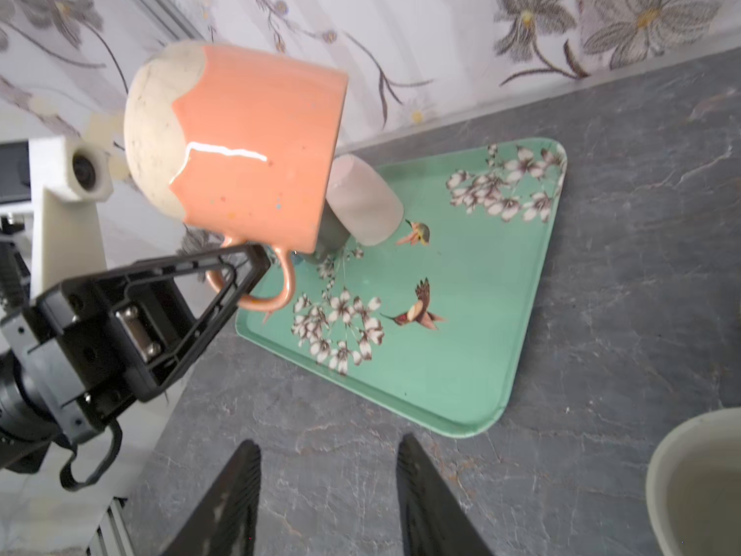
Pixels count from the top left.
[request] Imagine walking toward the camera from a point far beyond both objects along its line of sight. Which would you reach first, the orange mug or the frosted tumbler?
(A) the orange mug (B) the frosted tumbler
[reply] (B) the frosted tumbler
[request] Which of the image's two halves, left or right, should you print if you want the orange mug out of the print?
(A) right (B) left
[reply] (A) right
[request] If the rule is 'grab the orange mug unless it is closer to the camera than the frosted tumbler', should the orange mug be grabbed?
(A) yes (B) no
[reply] (B) no
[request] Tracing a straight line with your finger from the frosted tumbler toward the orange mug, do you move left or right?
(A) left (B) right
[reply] (A) left
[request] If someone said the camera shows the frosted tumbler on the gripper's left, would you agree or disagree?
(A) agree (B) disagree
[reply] (B) disagree
